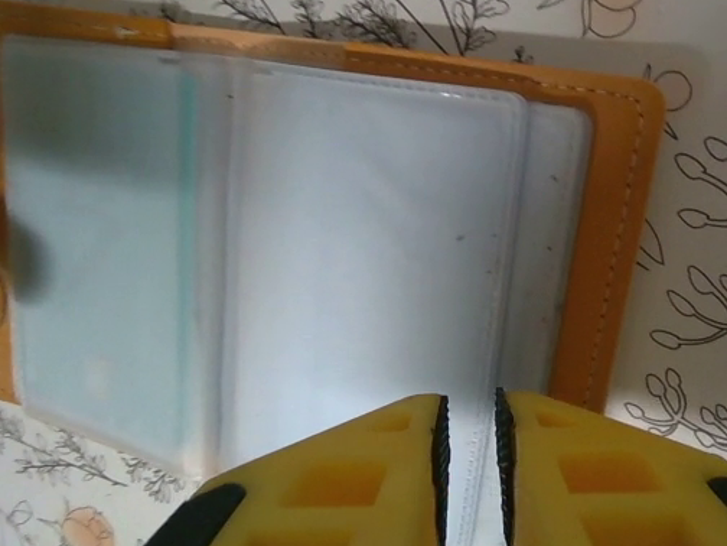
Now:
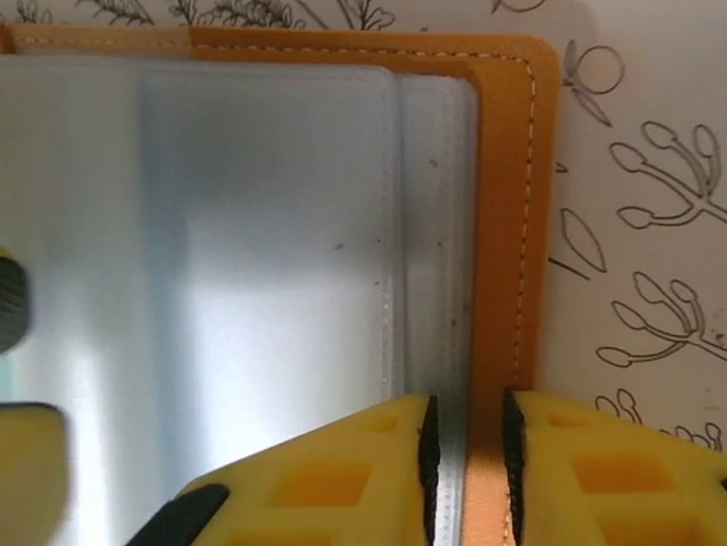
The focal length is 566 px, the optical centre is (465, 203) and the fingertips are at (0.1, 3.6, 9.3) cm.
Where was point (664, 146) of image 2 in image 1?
[722, 159]
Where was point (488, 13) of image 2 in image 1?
[578, 37]
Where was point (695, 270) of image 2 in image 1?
out of view
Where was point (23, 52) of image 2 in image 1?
[179, 48]
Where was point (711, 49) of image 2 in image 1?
out of view
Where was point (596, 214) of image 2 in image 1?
[659, 214]
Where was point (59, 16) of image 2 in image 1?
[197, 16]
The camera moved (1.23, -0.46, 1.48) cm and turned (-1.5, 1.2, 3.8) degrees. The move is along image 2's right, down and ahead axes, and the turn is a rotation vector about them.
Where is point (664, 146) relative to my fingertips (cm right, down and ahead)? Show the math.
Same point in image 1: (722, 159)
Lens distortion: small
Corrected for the turn = (722, 159) rotated by (1.5, -1.2, -3.8) degrees = (705, 128)
Disparity in x = 705 - 664 = 41 px
Pixels from centre = 705 - 465 = 240 px
Depth = (focal length · move right - pixels from centre · move ahead) / disparity = (566 · 1.23 - 240 · 1.48) / 41 = (696.18 - 355.2) / 41 = 340.98 / 41 = 8.3 cm
Right of the camera = (x - centre x) · depth / focal length = (664 - 465) · 8.3 / 566 = 2.9 cm
Down from the camera = (y - centre y) · depth / focal length = (146 - 203) · 8.3 / 566 = -0.8 cm
Offset = (right, down, depth) - fingertips = (2.9, -0.8, 8.3) - (0.1, 3.6, 9.3) = (2.8, -4.4, -1.0) cm
Between the fingers? no
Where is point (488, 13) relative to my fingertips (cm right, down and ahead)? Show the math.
Same point in image 1: (578, 37)
Lens distortion: small
Corrected for the turn = (578, 37) rotated by (1.5, -1.2, -3.8) degrees = (555, 15)
Disparity in x = 555 - 488 = 67 px
Pixels from centre = 555 - 465 = 90 px
Depth = (focal length · move right - pixels from centre · move ahead) / disparity = (566 · 1.23 - 90 · 1.48) / 67 = (696.18 - 133.2) / 67 = 562.98 / 67 = 8.4 cm
Right of the camera = (x - centre x) · depth / focal length = (488 - 465) · 8.4 / 566 = 0.3 cm
Down from the camera = (y - centre y) · depth / focal length = (13 - 203) · 8.4 / 566 = -2.8 cm
Offset = (right, down, depth) - fingertips = (0.3, -2.8, 8.4) - (0.1, 3.6, 9.3) = (0.2, -6.4, -0.9) cm
Between the fingers? no
